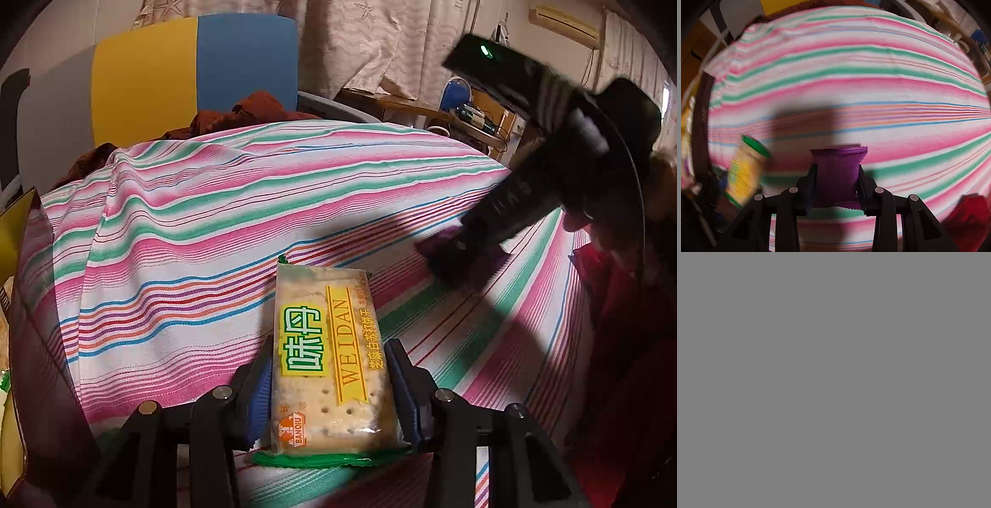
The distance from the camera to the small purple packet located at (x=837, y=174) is 92 mm.
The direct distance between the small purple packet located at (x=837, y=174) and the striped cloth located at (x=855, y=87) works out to 102 mm.
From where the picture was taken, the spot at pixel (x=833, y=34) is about 149 mm away.
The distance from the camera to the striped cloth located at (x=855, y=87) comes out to 135 mm.
